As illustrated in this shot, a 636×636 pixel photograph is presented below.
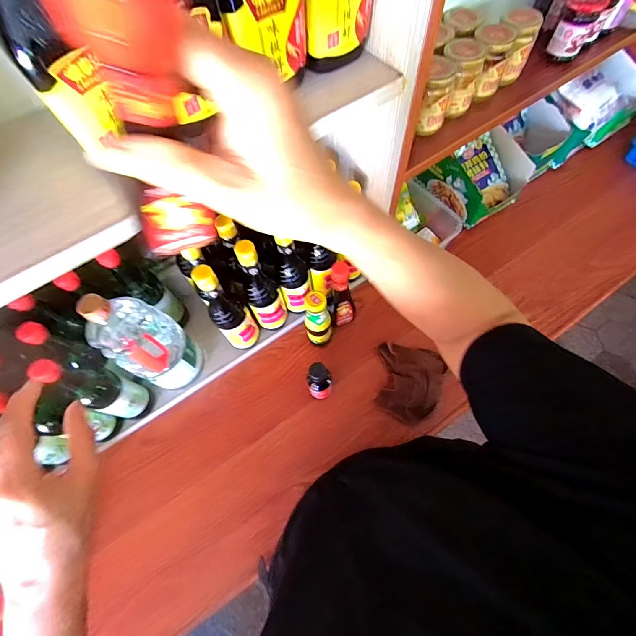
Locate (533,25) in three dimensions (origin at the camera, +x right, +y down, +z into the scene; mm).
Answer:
(367, -498, 556)

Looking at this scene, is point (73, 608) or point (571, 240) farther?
point (571, 240)

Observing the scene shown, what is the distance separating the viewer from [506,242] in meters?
0.880

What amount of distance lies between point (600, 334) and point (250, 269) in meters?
1.792

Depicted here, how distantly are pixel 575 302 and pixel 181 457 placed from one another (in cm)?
92.0

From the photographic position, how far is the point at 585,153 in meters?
0.902

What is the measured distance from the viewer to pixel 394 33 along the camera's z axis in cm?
36.2

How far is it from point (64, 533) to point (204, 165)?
0.271 m

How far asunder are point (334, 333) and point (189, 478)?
40.5 centimetres

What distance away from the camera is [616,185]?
0.876 metres

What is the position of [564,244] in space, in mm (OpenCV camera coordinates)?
(610, -182, 807)

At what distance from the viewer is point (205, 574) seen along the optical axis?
1.842ft

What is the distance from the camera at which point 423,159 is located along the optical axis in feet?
1.898

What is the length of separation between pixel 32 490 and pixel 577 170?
1257 mm

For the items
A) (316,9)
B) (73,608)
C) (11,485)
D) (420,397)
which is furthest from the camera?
(420,397)

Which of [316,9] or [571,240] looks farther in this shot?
[571,240]

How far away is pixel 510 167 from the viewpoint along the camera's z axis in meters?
0.793

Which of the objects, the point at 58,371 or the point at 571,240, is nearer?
the point at 58,371

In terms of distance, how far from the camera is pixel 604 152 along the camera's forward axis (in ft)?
2.973

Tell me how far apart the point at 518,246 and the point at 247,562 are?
0.943 metres

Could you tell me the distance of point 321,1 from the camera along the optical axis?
32.6cm

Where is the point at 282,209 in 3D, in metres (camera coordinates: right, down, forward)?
(-0.019, -0.059, 0.176)

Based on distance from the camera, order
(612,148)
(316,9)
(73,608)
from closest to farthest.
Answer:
(73,608) < (316,9) < (612,148)
